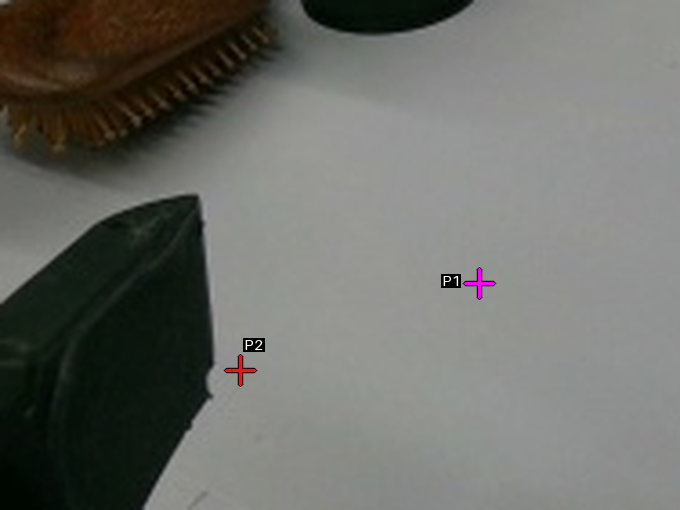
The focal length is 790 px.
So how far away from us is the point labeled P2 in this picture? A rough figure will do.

215mm

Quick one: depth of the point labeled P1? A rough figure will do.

220mm

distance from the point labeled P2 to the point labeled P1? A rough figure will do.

68mm

